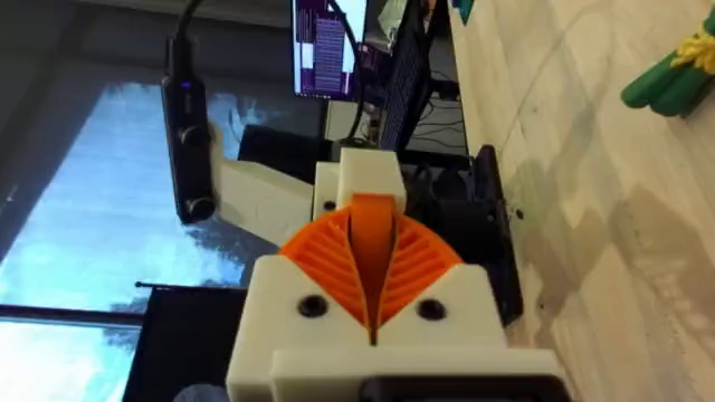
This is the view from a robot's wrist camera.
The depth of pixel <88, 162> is 2.1 m.
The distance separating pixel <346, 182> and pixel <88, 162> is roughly 2.4 m.
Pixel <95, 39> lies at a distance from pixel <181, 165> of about 2.7 m.
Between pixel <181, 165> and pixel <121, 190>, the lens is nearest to pixel <181, 165>.
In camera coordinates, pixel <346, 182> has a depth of 0.2 m.
